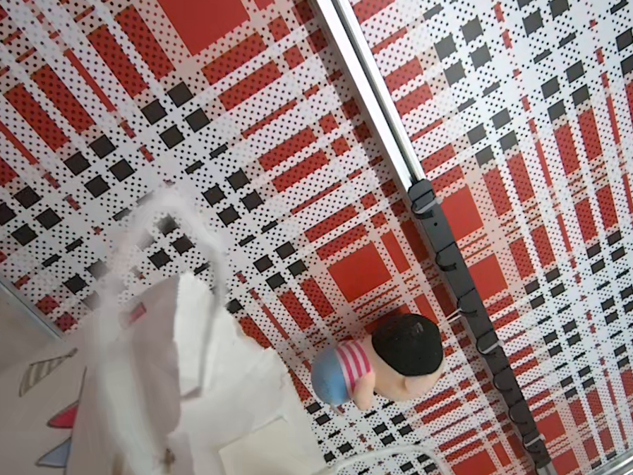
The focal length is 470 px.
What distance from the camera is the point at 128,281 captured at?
0.596 m

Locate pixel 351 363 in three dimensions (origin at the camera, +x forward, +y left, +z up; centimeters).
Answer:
(60.1, -4.4, -14.9)

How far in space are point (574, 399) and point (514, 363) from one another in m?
0.164

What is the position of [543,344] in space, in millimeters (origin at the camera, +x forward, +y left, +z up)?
(761, -364, -160)

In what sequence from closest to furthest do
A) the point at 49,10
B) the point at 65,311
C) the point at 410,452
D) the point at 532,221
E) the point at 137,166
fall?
1. the point at 49,10
2. the point at 137,166
3. the point at 65,311
4. the point at 532,221
5. the point at 410,452

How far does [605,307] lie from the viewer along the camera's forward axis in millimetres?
755

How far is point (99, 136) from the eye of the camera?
51.3cm

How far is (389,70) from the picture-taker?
533mm

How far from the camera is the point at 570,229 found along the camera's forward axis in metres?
0.675

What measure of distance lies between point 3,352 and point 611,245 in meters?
0.788

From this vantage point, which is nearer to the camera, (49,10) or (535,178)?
(49,10)

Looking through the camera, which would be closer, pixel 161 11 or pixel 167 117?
pixel 161 11

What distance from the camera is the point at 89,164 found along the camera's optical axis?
0.524 m

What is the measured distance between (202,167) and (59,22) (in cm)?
18.8

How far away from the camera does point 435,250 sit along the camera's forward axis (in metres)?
0.602

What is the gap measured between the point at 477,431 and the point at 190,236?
1.937 ft

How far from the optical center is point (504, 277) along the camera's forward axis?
2.264ft

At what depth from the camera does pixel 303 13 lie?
19.41 inches

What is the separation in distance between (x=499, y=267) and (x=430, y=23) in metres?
0.335

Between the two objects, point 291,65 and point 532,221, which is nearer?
point 291,65

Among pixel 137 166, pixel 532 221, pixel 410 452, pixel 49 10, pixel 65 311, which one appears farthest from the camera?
pixel 410 452

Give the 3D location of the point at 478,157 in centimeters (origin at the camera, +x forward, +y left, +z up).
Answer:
(60.0, -20.4, 9.4)

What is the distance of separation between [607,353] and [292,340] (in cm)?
53.9
